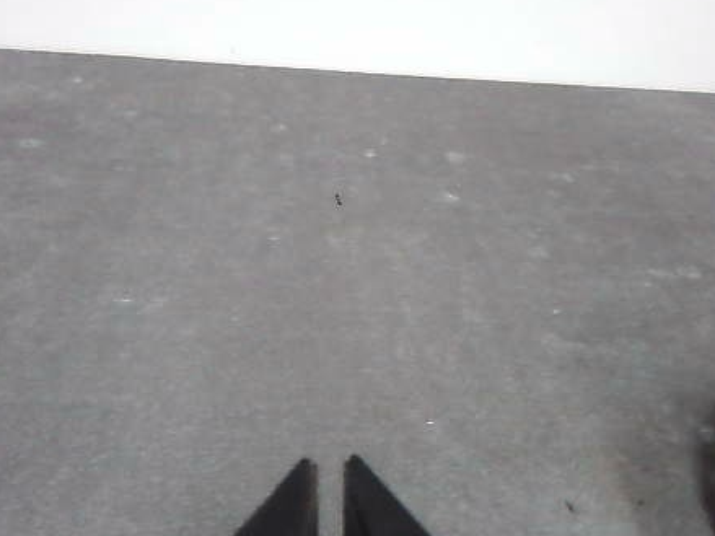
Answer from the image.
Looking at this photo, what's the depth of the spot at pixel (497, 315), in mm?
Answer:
Close to 381 mm.
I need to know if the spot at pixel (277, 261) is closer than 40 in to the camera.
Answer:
yes
